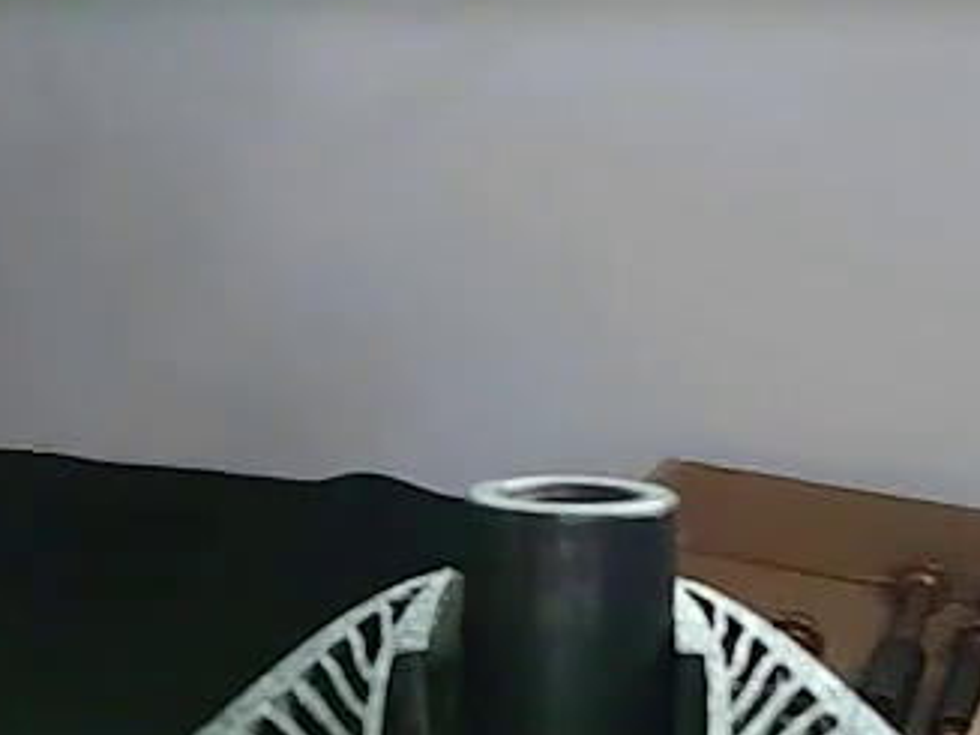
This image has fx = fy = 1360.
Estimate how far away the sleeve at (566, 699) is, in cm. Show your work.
Physical size ≈ 1.9 cm
Opposite edges: (466, 699), (672, 699)
Size in pixels = 672 - 466 = 206 px
Distance = focal length * physical size / size in pixels = 1360 * 1.9 / 206 = 12.5 cm
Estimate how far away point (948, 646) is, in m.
0.48
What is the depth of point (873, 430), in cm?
53.2
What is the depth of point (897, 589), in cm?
51.3
